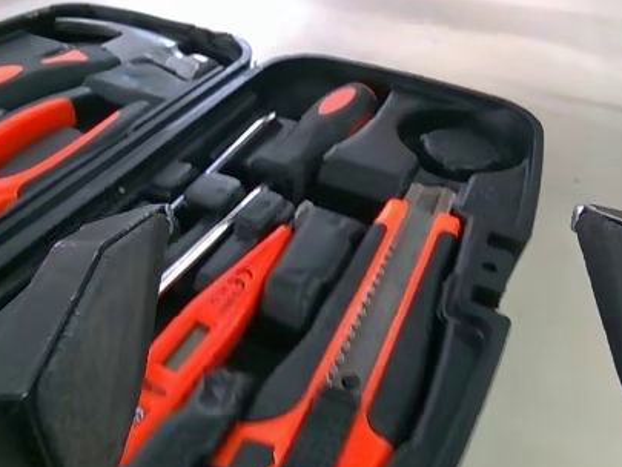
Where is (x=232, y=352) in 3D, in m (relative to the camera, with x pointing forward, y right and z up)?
(0.173, -0.022, -0.033)

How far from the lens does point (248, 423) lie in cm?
14.9

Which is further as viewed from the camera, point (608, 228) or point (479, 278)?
point (479, 278)

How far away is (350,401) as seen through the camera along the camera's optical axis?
0.501 ft

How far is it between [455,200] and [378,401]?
0.309ft

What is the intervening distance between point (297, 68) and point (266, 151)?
0.075 meters

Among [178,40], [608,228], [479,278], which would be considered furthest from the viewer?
[178,40]

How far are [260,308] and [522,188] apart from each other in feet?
0.361

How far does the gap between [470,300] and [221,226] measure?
0.274 ft

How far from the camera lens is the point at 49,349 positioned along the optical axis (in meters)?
0.063

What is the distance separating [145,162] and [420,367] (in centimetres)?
12.2

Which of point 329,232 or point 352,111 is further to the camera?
point 352,111

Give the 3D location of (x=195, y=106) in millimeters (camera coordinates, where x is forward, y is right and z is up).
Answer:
(256, -49, 54)

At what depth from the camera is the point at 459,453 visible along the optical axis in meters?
0.138

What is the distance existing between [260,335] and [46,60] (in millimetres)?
187

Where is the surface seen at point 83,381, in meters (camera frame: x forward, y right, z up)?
(0.068, -0.025, -0.016)

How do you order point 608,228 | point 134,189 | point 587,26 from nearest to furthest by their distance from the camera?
point 608,228, point 134,189, point 587,26

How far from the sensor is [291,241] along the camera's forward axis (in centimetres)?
19.6

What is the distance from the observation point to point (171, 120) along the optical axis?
24.4 centimetres

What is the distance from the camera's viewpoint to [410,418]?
0.152 metres

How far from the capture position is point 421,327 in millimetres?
172

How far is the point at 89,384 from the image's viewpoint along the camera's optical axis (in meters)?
0.070

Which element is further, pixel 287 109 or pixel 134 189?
pixel 287 109
